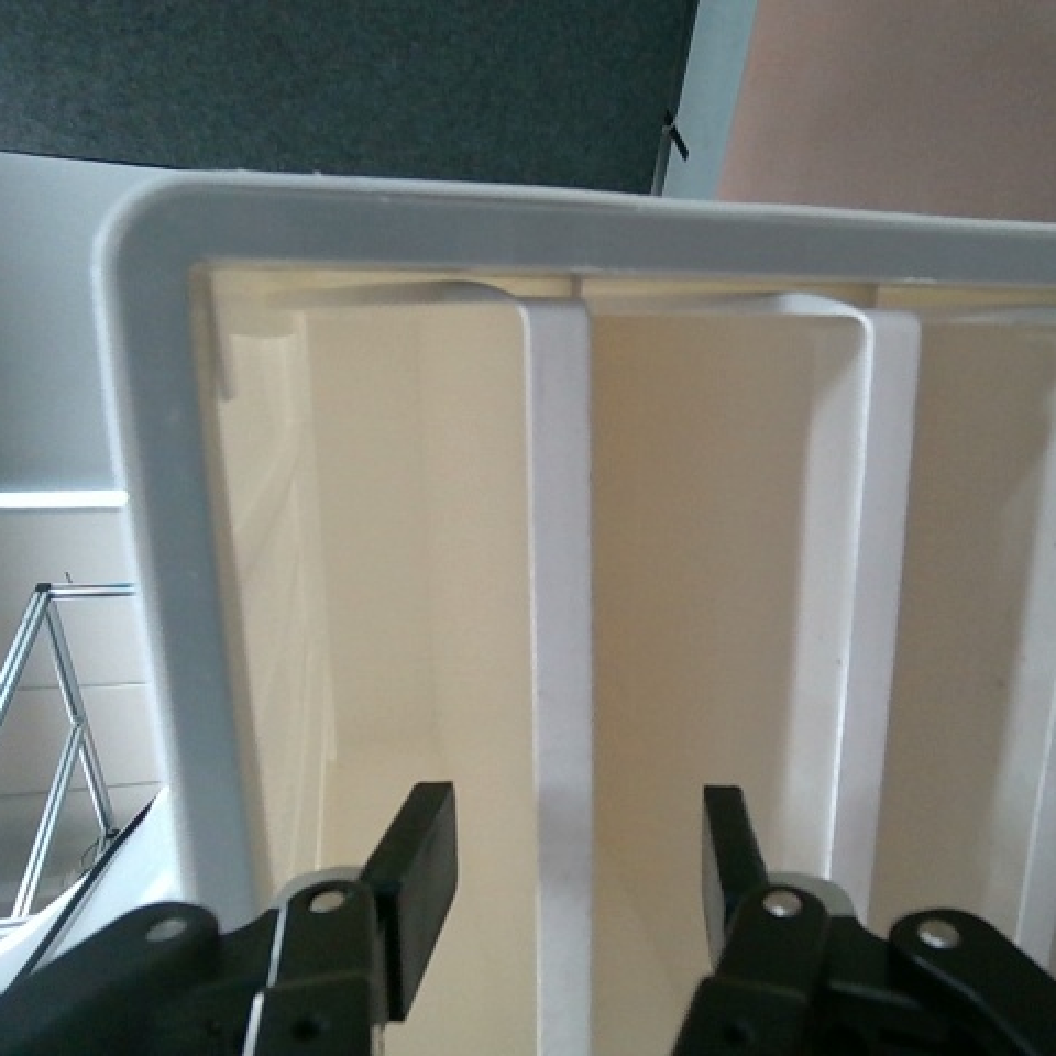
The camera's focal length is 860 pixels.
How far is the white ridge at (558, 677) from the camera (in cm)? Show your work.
True size ≈ 1.2 cm
Edge pixels: (531, 678), (592, 676)
Size in the image = √((592 - 531)² + (678 - 676)²) = 61 px
Depth = focal length · true size / size in the image = 860 · 1.2 / 61 = 16.9 cm
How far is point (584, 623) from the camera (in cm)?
16.1
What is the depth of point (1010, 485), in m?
0.21
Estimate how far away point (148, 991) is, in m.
0.10
